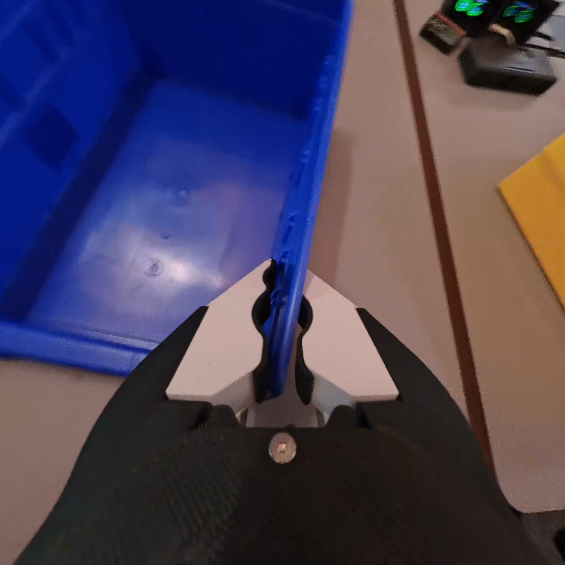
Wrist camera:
Prompt: Compute the depth of the bare blue bin @ (318, 172) in camera coordinates. Answer in millimetres. Answer in a sentence.
Response: The camera is separated from the bare blue bin @ (318, 172) by 119mm.

Prompt: distance camera the spot at pixel (478, 386)
Answer in millimetres. Answer in a sentence.
Response: The distance from the camera to the spot at pixel (478, 386) is 210mm.

Prompt: For the spot at pixel (252, 82) and the spot at pixel (485, 441), whose distance to the camera is larger? Answer in a sentence.
Response: Comparing the spot at pixel (252, 82) with the spot at pixel (485, 441), the object at greater depth is the spot at pixel (252, 82).

Prompt: Is the spot at pixel (71, 205) nearer than 330mm to the camera or not?
Response: Yes

Prompt: Could you work out the distance between the bare blue bin @ (318, 172) and the spot at pixel (175, 210)? Answer in millimetres. Answer in a sentence.
Response: The real-world distance between the bare blue bin @ (318, 172) and the spot at pixel (175, 210) is approximately 148mm.

Prompt: Can you tell how far the spot at pixel (223, 205) is from the camera? Answer in millimetres. Answer in a sentence.
Response: The photo places the spot at pixel (223, 205) at a depth of 220mm.

Prompt: Need depth of the spot at pixel (108, 199) from the camera. Answer in millimetres. Answer in a sentence.
Response: From the lens, the spot at pixel (108, 199) is about 206mm away.

